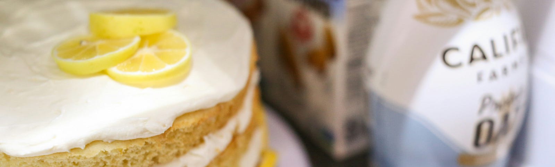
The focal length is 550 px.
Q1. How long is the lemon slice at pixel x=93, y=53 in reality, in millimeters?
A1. 52 millimeters

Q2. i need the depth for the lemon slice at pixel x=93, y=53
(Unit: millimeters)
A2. 342 millimeters

